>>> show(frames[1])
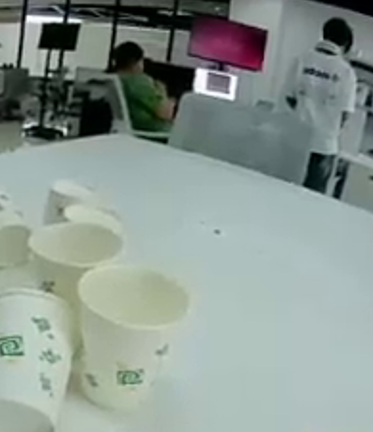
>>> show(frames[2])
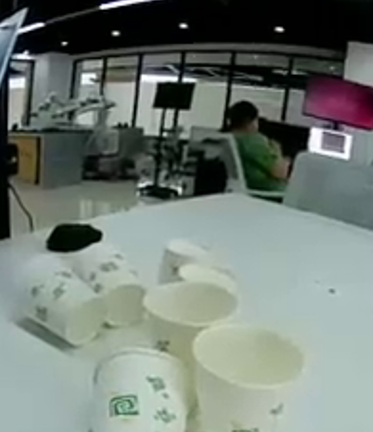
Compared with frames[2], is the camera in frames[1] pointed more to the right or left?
right
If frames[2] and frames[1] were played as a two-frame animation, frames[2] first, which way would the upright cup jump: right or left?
left
